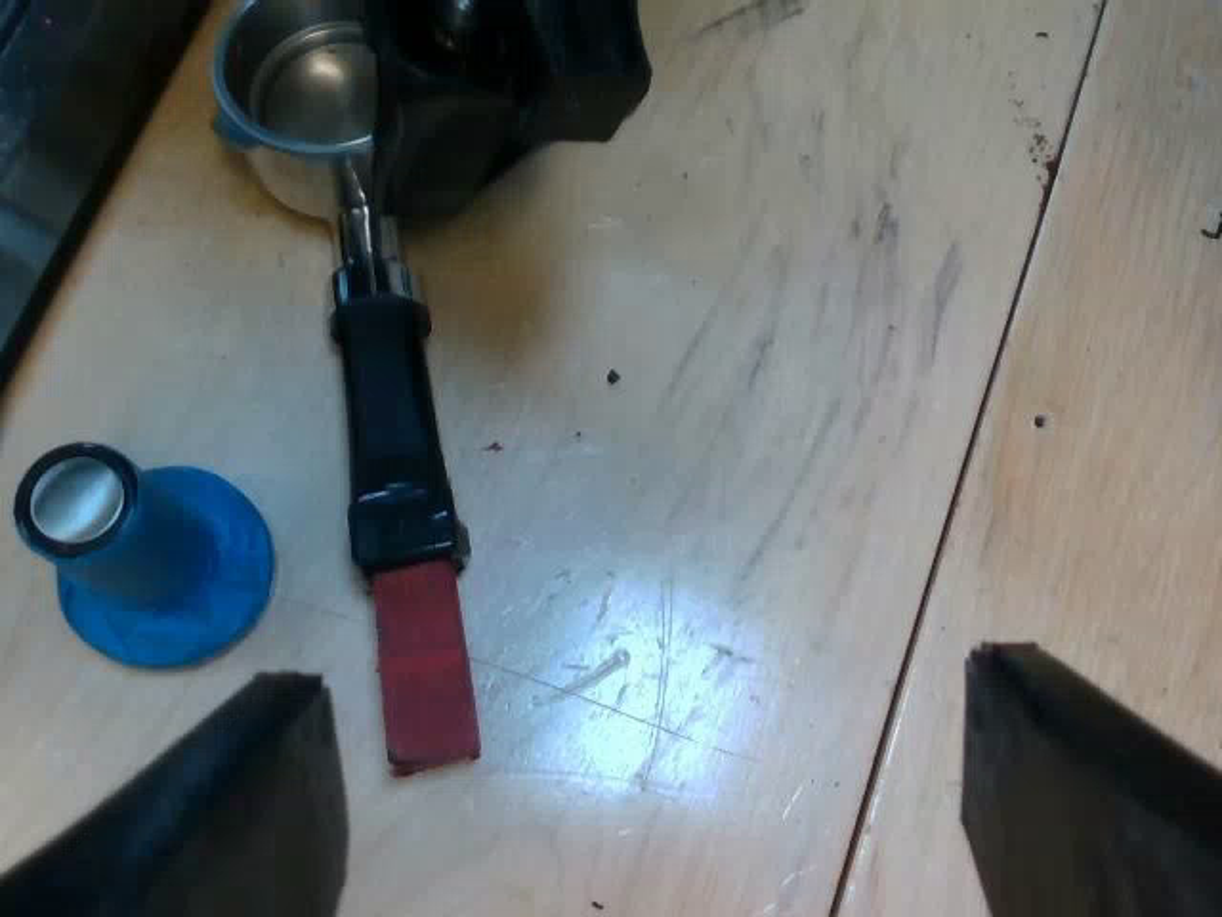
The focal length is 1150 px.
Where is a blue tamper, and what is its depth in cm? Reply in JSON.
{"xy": [144, 554], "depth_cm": 24.5}
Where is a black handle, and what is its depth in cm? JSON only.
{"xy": [390, 430], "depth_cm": 28.7}
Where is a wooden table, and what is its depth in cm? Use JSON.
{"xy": [802, 342], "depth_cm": 33.1}
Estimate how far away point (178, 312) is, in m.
0.32
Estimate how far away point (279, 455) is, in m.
0.31
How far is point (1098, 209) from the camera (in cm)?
34.9
